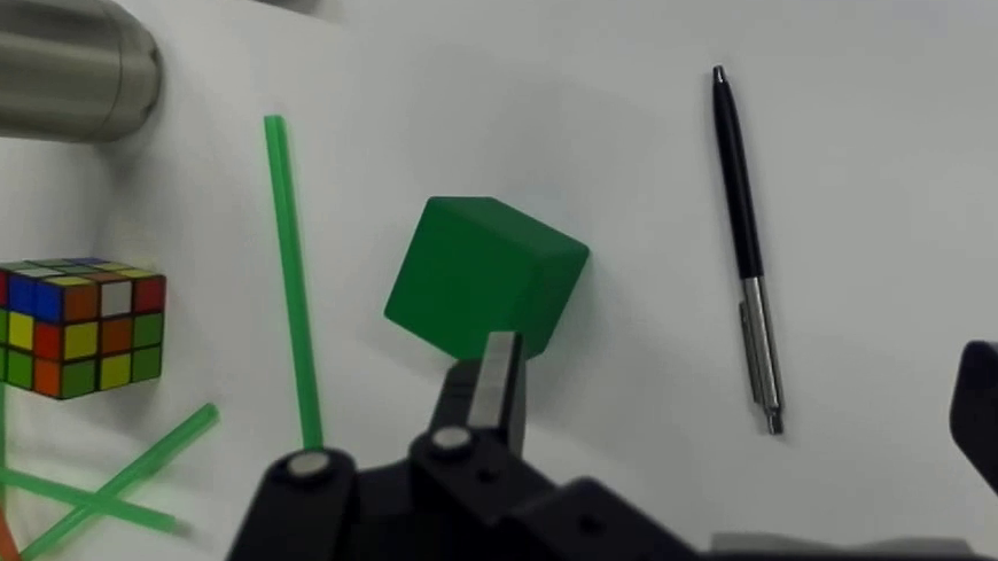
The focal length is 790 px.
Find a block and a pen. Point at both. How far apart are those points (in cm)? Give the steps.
Block: at (472, 273), depth ≈ 27.5 cm
Pen: at (738, 182), depth ≈ 28.5 cm
Gap across the image ≈ 10.1 cm
Depth gap = 28.5 - 27.5 = 1.0 cm
Distance = √(gap across the image² + depth gap²) = √(10.1² + 1.0²) = 10.1 cm
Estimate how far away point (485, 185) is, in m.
0.326
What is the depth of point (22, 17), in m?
0.321
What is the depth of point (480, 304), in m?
0.275
